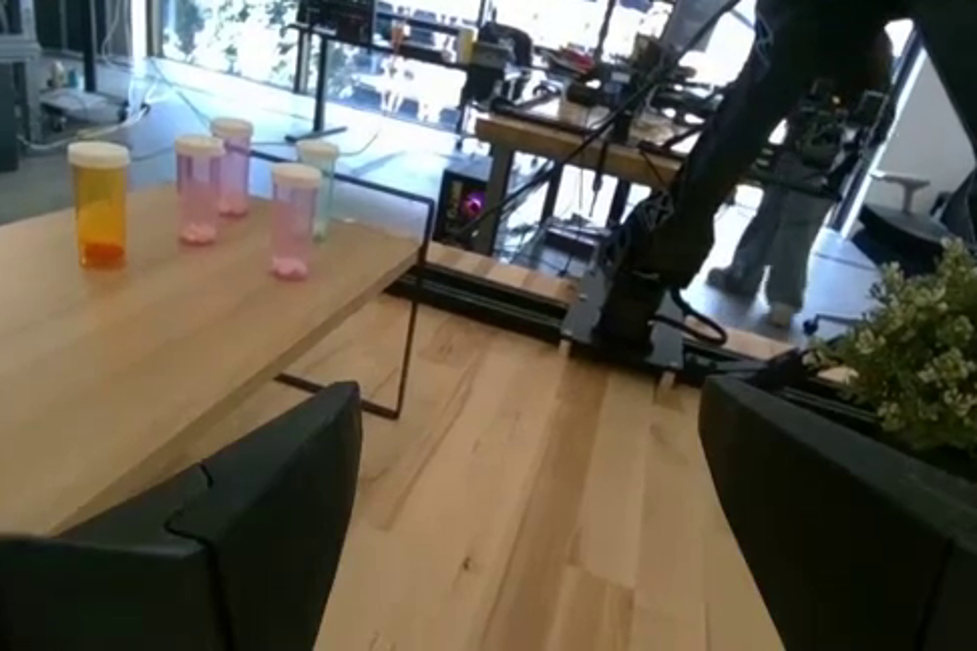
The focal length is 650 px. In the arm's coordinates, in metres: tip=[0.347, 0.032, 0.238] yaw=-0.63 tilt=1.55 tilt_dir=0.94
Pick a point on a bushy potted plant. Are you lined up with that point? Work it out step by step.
Bushy potted plant: pixel (921, 376)
Spot straight below the gripper: below the image
Offset right in the image ≈ 0.323 m
Offset up in the image ≈ 0.299 m
Image right, in the arm's axes = (cos(yaw), sin(yaw)) = (cos(-0.63), sin(-0.63)) = (0.808, -0.589)
Image up, in the arm's axes = (-sin(yaw), cos(yaw)) = (0.589, 0.808)
Move = offset right × image right + offset up × image up = 0.323 × (0.808, -0.589) + 0.299 × (0.589, 0.808) = (0.437, 0.051) m
New position = tip + move = (0.347, 0.032) + (0.437, 0.051) = (0.784, 0.083) m
Distance to move = √(0.437² + 0.051²) = 0.440 m
Lined up (within 0.02 m)? 0.440 ≥ 0.02, so no
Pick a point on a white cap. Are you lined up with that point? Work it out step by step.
White cap: pixel (95, 155)
Spot straight below the gripper: below the image
Offset right in the image ≈ -0.192 m
Offset up in the image ≈ 0.225 m
Image right, in the arm's axes = (cos(yaw), sin(yaw)) = (cos(-0.63), sin(-0.63)) = (0.808, -0.589)
Image up, in the arm's axes = (-sin(yaw), cos(yaw)) = (0.589, 0.808)
Move = offset right × image right + offset up × image up = -0.192 × (0.808, -0.589) + 0.225 × (0.589, 0.808) = (-0.023, 0.295) m
New position = tip + move = (0.347, 0.032) + (-0.023, 0.295) = (0.324, 0.327) m
Distance to move = √((-0.023)² + 0.295²) = 0.296 m
Lined up (within 0.02 m)? 0.296 ≥ 0.02, so no
